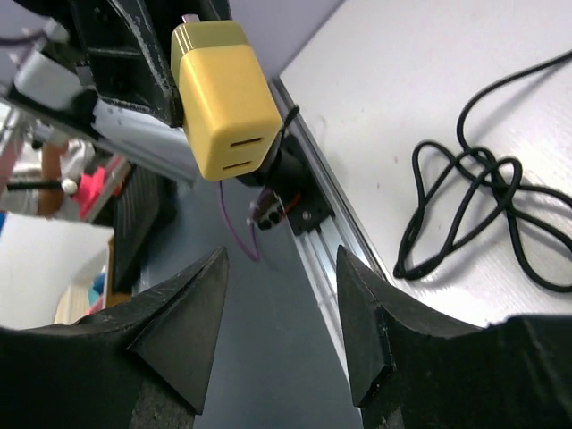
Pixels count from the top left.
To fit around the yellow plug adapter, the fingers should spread 0.032 meters.
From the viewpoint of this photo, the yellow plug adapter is 0.113 meters away.
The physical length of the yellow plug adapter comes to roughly 0.056 meters.
